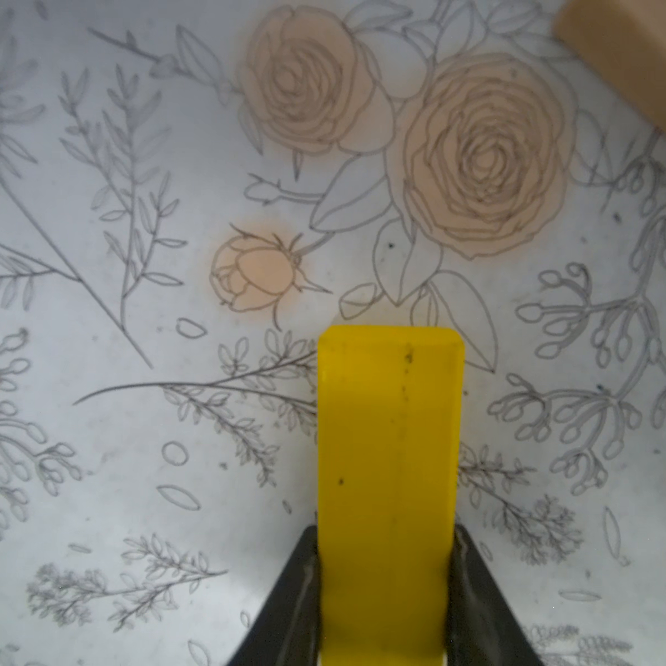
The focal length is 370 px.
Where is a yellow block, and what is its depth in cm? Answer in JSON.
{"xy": [390, 373], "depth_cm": 7.2}
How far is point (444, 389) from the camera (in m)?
0.07
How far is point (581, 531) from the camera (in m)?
0.10
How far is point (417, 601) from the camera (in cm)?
8.2
